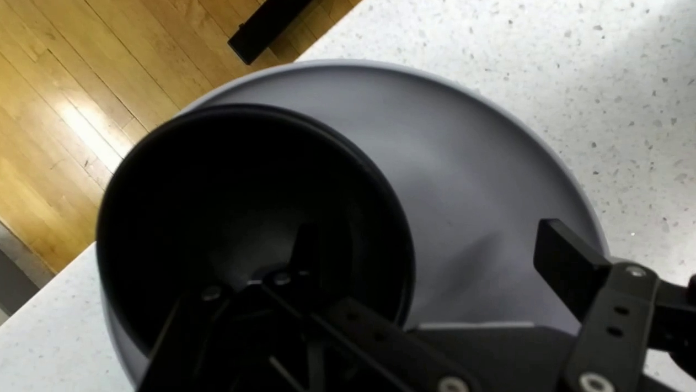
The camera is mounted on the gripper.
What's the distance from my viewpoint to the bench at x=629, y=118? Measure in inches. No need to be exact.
7 in
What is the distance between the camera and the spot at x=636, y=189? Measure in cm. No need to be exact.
19 cm
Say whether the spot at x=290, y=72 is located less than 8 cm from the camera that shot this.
Nope
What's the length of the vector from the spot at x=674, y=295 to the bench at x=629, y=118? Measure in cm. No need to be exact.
10 cm
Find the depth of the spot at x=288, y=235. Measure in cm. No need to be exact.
19 cm
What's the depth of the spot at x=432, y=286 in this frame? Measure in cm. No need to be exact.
21 cm
